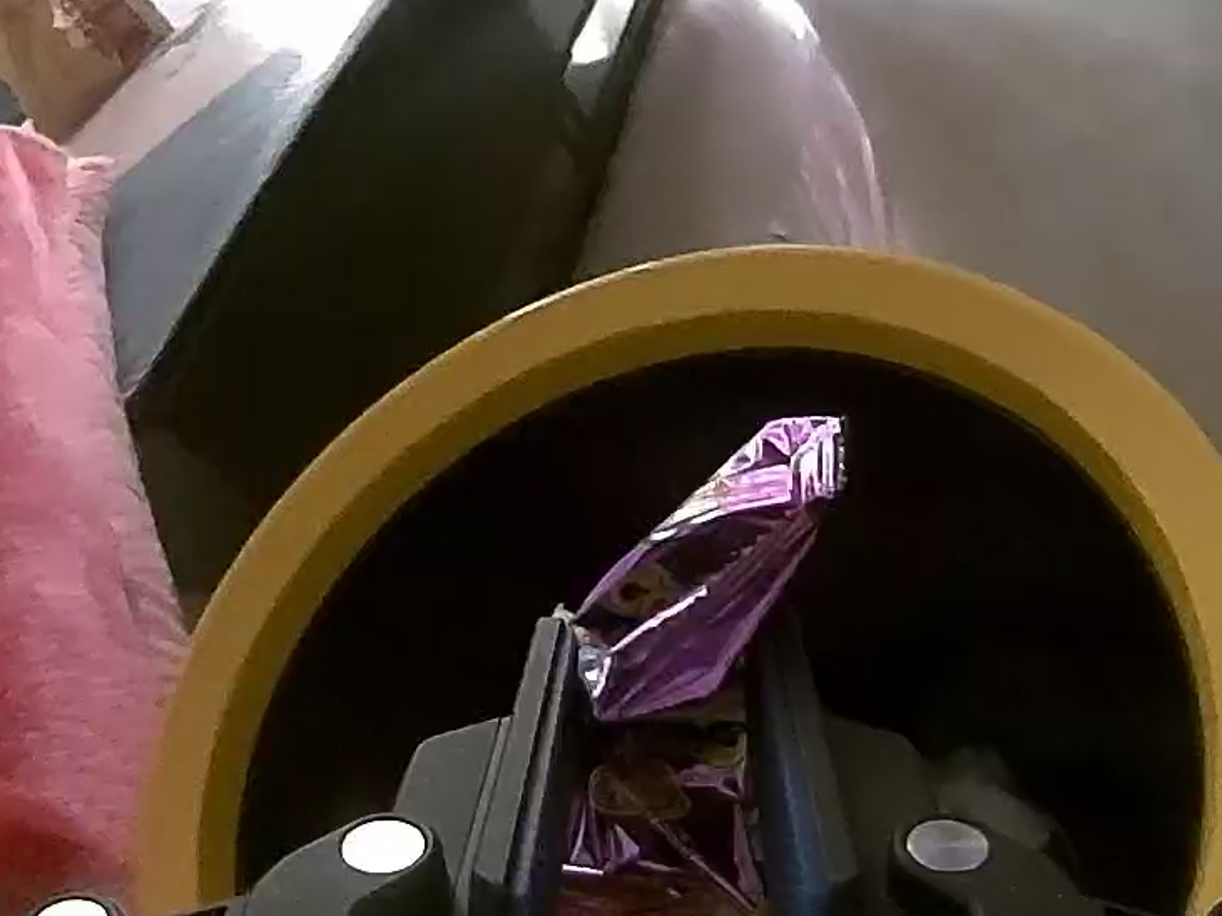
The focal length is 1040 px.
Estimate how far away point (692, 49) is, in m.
1.376
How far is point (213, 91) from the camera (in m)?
0.832
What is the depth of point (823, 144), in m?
1.145
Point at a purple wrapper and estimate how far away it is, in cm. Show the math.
Location: (719, 565)
Edges: (668, 517), (766, 615)
Span in pixels = √((766 - 668)² + (615 - 517)²) = 139 px
True span ≈ 1.6 cm
Distance = focal length × true span / span in pixels = 1040 × 1.6 / 139 = 12.0 cm
